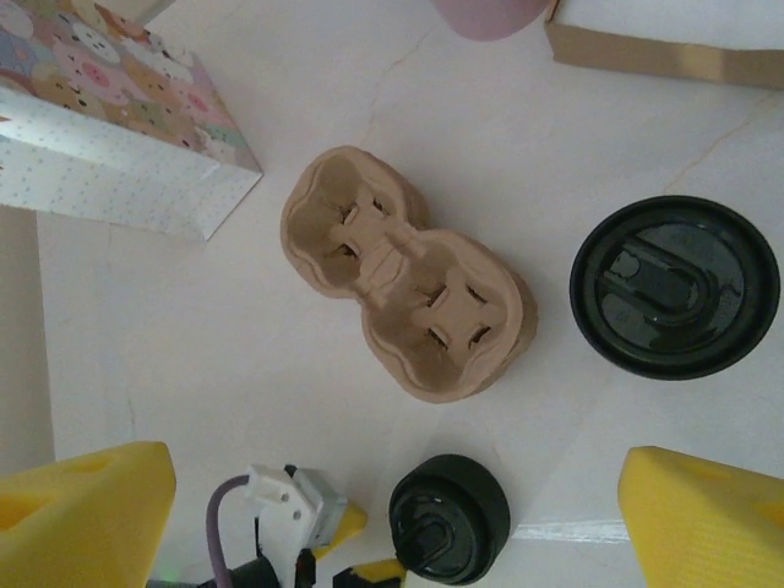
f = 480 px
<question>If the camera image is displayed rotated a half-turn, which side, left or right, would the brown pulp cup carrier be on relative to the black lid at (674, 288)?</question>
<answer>right</answer>
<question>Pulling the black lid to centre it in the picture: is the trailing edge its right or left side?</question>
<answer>right</answer>
